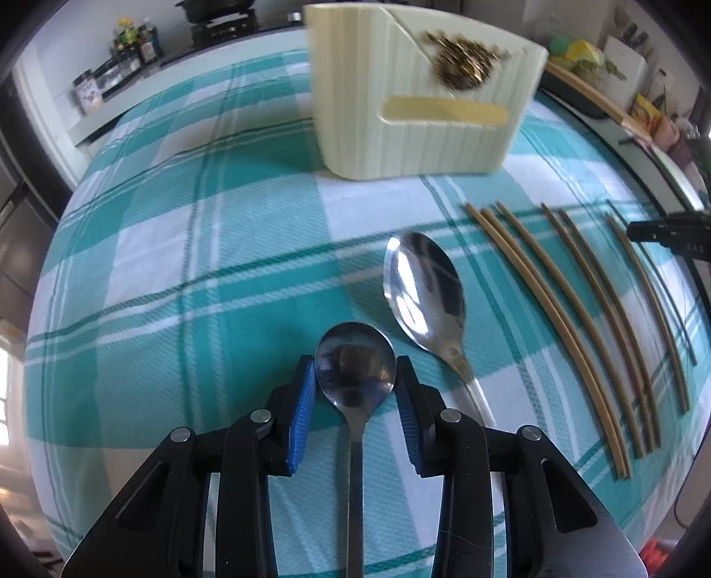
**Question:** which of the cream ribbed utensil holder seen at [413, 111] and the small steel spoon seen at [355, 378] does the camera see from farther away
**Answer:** The cream ribbed utensil holder

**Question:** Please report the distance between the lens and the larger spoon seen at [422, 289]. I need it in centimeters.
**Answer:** Approx. 12.6 cm

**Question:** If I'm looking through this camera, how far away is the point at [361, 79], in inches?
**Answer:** Approx. 4.6 in

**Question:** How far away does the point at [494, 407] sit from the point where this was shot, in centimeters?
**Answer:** Approx. 11.7 cm

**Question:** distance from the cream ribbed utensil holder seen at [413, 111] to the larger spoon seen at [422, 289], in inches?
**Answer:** Approx. 4.4 in

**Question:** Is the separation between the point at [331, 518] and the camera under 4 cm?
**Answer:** No

